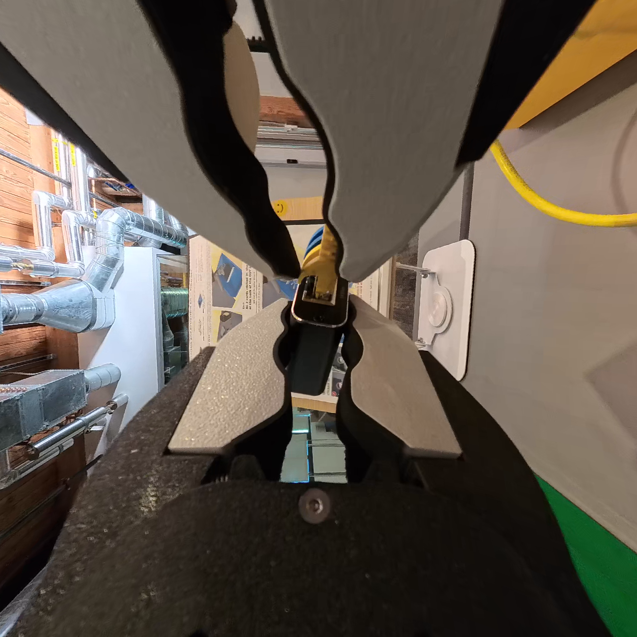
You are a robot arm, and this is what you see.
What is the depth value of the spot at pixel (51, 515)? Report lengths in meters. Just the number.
2.66
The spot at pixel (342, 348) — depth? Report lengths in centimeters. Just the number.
11
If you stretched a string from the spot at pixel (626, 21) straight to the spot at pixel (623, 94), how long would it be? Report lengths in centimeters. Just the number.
6
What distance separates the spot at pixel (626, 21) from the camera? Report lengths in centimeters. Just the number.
17
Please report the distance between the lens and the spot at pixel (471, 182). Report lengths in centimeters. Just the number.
41
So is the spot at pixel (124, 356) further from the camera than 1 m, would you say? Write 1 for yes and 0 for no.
1
